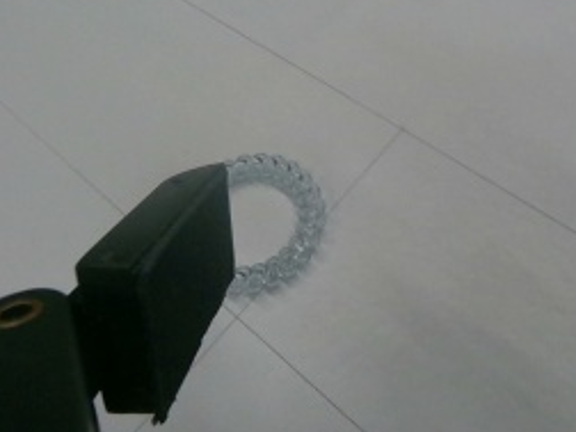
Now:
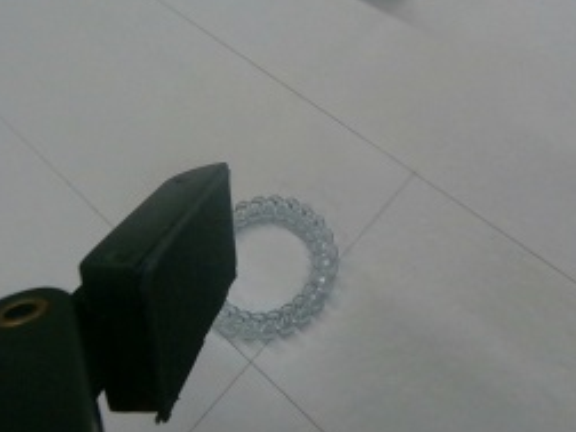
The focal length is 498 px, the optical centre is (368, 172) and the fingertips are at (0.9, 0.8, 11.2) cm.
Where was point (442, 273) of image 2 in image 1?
[431, 224]
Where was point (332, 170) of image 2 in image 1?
[319, 129]
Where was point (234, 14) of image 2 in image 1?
out of view
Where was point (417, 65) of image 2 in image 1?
[403, 28]
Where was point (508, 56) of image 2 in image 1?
[494, 16]
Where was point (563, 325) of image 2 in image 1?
[558, 272]
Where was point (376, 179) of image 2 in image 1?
[363, 136]
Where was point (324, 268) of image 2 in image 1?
[311, 223]
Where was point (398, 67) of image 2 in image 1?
[385, 31]
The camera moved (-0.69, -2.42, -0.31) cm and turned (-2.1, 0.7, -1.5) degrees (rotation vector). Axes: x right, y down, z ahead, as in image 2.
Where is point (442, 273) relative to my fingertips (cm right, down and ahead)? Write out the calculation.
Same point in image 1: (431, 224)
Lens distortion: small
Without the rotation = (431, 224) rotated by (2.1, -0.7, 1.5) degrees = (423, 207)
Shift in y = 207 - 273 = -66 px
Pixels from centre = 207 - 172 = 35 px
Depth = (focal length * move down - pixels from centre * move ahead) / shift = (498 * (-2.42) - 35 * (-0.31)) / (-66) = (-1205.16 - (-10.85)) / (-66) = -1194.31 / (-66) = 18.1 cm
Right of the camera = (x - centre x) * depth / focal length = (442 - 368) * 18.1 / 498 = 2.7 cm
Down from the camera = (y - centre y) * depth / focal length = (273 - 172) * 18.1 / 498 = 3.7 cm
Offset = (right, down, depth) - fingertips = (2.7, 3.7, 18.1) - (0.9, 0.8, 11.2) = (1.8, 2.9, 6.9) cm
Between the fingers? no
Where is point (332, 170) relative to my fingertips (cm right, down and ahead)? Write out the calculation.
Same point in image 1: (319, 129)
Lens distortion: small
Without the rotation = (319, 129) rotated by (2.1, -0.7, 1.5) degrees = (314, 109)
Shift in y = 109 - 170 = -61 px
Pixels from centre = 109 - 172 = -63 px
Depth = (focal length * move down - pixels from centre * move ahead) / shift = (498 * (-2.42) - (-63) * (-0.31)) / (-61) = (-1205.16 - 19.53) / (-61) = -1224.69 / (-61) = 20.1 cm
Right of the camera = (x - centre x) * depth / focal length = (332 - 368) * 20.1 / 498 = -1.5 cm
Down from the camera = (y - centre y) * depth / focal length = (170 - 172) * 20.1 / 498 = -0.1 cm
Offset = (right, down, depth) - fingertips = (-1.5, -0.1, 20.1) - (0.9, 0.8, 11.2) = (-2.4, -0.9, 8.9) cm
Between the fingers? no
